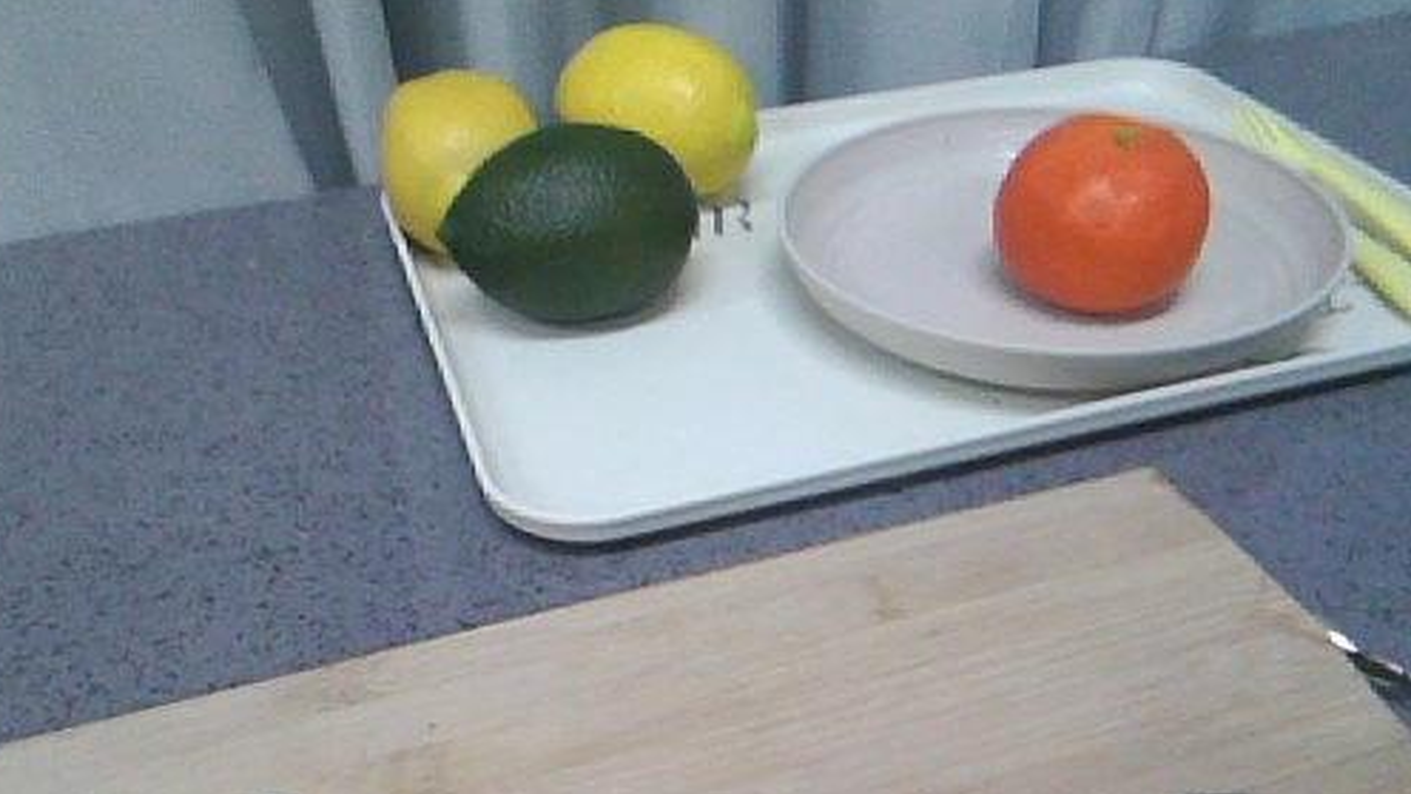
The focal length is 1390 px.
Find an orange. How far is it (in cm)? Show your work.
Location: (1108, 194)
Edges: (1009, 166), (1195, 259)
Size in the image = √((1195 - 1009)² + (259 - 166)²) = 208 px
Physical size ≈ 7.0 cm
Depth = focal length × physical size / size in the image = 1390 × 7.0 / 208 = 46.8 cm
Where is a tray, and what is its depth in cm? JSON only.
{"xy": [726, 402], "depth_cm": 46.0}
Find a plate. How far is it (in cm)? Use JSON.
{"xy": [886, 217], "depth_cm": 56.6}
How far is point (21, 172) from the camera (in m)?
0.554
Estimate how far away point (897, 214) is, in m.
0.568
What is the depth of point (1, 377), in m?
0.483
